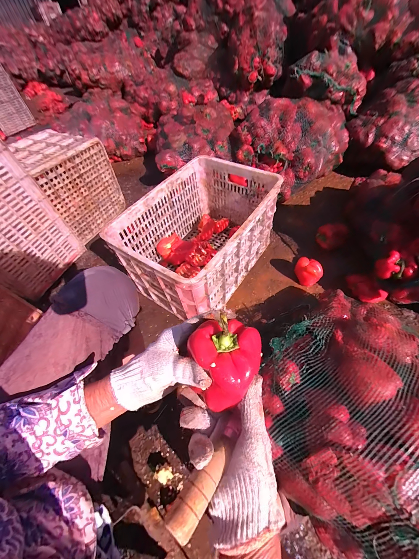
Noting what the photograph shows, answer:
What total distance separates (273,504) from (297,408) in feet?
0.931

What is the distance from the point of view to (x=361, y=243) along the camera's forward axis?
0.767 metres

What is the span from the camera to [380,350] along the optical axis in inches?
18.36

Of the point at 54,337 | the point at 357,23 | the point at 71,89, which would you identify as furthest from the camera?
the point at 71,89

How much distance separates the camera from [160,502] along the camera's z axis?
20.22 inches

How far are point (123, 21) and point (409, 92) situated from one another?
1.988 meters

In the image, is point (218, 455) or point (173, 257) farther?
point (173, 257)

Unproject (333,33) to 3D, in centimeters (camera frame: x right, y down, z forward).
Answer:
(68.7, -136.4, 123.4)

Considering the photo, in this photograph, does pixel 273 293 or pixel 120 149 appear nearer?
pixel 273 293

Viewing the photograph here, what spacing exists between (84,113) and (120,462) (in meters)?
1.653

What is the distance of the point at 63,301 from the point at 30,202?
0.608m

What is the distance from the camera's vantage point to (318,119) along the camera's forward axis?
973 millimetres

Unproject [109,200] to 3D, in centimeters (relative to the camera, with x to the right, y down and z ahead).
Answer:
(-47.6, -37.6, 106.1)

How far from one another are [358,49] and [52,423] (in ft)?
6.588

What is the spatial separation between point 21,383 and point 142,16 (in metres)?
2.497

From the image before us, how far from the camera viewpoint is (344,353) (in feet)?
1.596

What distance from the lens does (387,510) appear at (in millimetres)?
335

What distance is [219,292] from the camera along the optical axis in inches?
26.68

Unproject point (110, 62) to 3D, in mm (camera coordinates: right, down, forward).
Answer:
(-648, -1415, 1452)

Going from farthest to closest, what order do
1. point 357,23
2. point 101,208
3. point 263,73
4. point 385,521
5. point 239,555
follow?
point 263,73 > point 357,23 > point 101,208 > point 385,521 > point 239,555

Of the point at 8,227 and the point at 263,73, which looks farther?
the point at 263,73

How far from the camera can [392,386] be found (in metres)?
0.410

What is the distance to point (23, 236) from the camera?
737 millimetres
